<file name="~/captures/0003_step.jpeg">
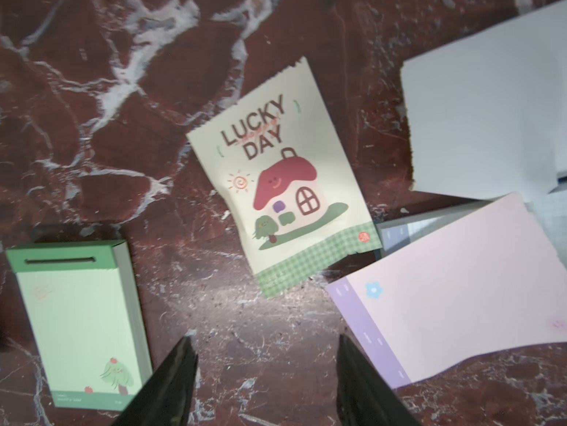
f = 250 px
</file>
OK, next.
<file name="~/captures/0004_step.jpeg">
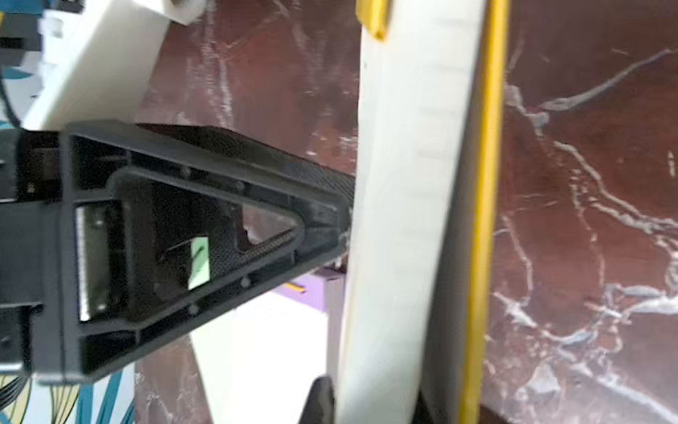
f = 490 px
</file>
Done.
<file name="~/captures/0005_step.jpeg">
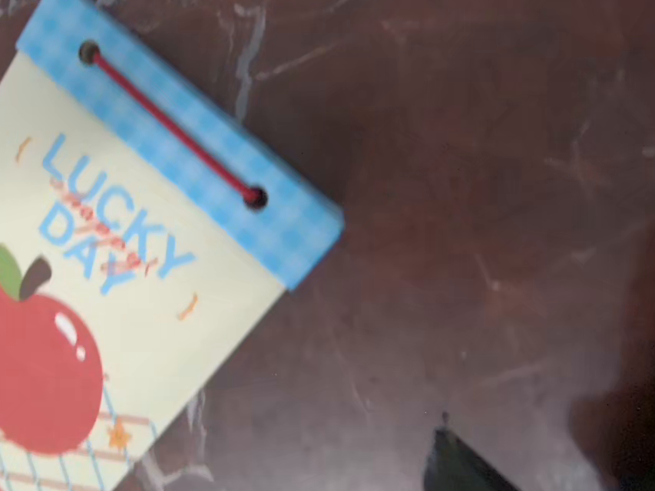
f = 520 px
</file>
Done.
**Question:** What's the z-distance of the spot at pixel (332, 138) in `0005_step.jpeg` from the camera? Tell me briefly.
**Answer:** Approximately 13.9 centimetres.

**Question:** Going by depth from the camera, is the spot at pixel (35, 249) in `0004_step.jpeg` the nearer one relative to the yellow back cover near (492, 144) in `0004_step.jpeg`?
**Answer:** No.

